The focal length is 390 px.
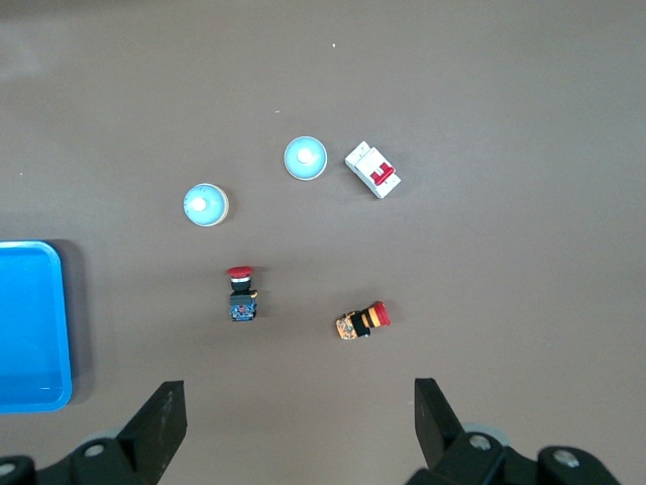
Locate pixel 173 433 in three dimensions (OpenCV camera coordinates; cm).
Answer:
(-5.4, 6.7, 13.7)

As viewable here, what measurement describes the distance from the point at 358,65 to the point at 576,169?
0.36 m

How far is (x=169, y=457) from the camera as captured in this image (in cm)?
13.1

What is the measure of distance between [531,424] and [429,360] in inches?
7.69

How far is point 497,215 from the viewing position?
589mm

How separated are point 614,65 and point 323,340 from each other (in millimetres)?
595

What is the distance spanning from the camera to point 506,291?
59.7 centimetres

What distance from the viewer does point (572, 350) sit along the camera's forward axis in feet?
1.98

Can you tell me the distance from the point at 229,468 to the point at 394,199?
1.649ft

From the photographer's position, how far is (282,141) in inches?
23.06

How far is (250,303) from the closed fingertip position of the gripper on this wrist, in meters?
0.43

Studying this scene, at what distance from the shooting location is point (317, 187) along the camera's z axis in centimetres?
59.0

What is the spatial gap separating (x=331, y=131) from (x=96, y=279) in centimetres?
43.0

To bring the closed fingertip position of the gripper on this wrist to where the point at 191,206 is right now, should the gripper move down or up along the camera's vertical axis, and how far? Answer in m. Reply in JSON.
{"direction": "up", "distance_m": 0.113}

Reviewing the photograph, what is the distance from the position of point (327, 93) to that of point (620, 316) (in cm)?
56.4

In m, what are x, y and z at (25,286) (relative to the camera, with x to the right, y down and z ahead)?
(-0.468, 0.066, 0.604)

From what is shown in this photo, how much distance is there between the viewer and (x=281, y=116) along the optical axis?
58.3 centimetres

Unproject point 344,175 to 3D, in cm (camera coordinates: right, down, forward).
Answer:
(2.9, -10.3, 58.8)

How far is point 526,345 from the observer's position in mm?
603

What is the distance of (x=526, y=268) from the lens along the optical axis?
59.4cm

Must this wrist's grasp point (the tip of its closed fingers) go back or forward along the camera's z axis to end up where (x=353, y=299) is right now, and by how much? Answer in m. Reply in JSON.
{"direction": "forward", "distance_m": 0.438}

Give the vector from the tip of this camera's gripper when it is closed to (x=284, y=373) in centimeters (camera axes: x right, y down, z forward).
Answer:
(-5.4, 14.3, 44.9)
